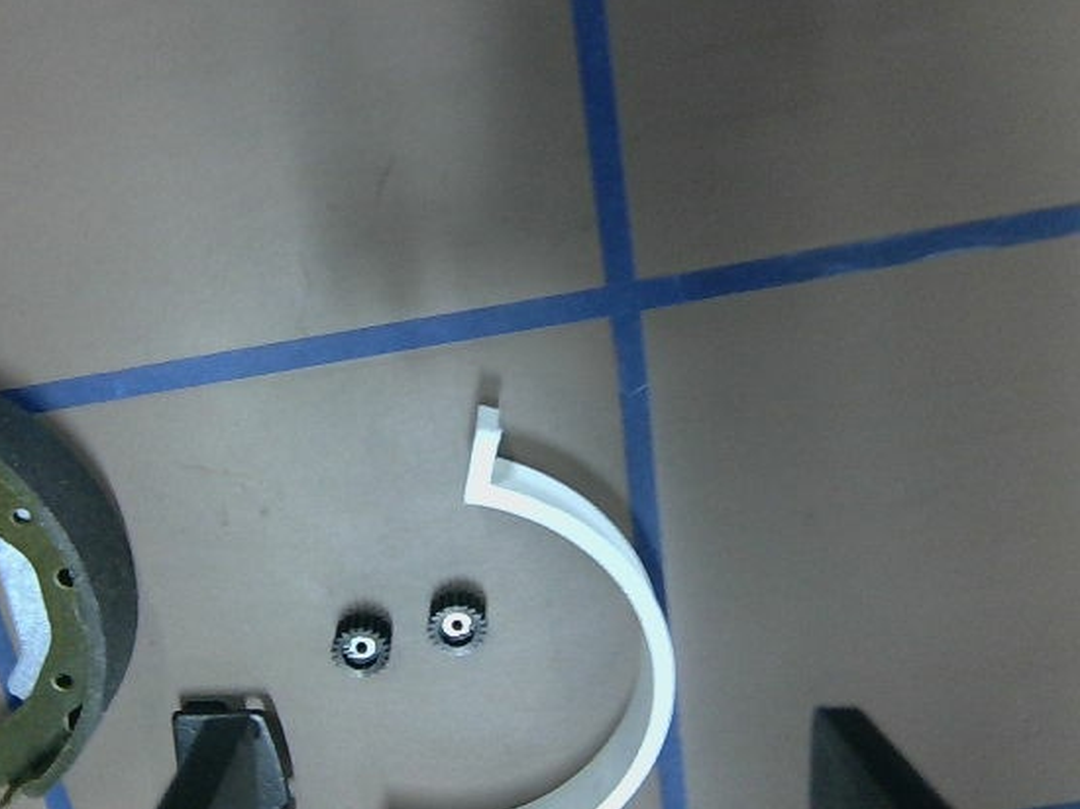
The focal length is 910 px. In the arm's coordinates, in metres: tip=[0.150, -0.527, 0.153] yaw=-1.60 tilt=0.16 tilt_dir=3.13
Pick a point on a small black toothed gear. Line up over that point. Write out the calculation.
Small black toothed gear: at (458, 607)
Going straight down, the gripper lands at: (497, 471)
Offset right in the picture: about -0.013 m
Offset up in the picture: about -0.059 m
Picture right, in the arm's axes = (cos(yaw), sin(yaw)) = (cos(-1.60), sin(-1.60)) = (-0.029, -1.000)
Picture up, in the arm's axes = (-sin(yaw), cos(yaw)) = (1.000, -0.029)
Move = offset right * picture right + offset up * picture up = -0.013 * (-0.029, -1.000) + (-0.059) * (1.000, -0.029) = (-0.059, 0.015) m
Target = tip + move = (0.150, -0.527) + (-0.059, 0.015) = (0.091, -0.512) m
Length of the move = sqrt((-0.059)^2 + 0.015^2) = 0.061 m
Lined up before moving (within 0.02 m)? 0.061 >= 0.02, so no
